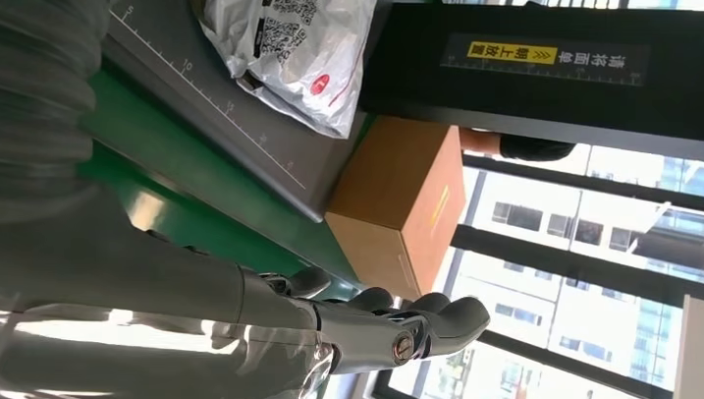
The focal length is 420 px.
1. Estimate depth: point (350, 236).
It's 589 millimetres away.
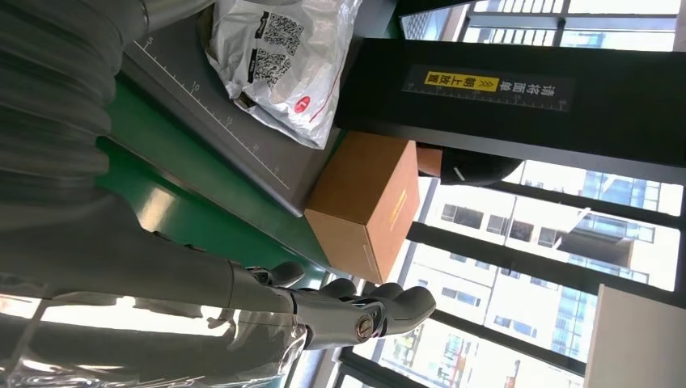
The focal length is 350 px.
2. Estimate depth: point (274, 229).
It's 516 millimetres away.
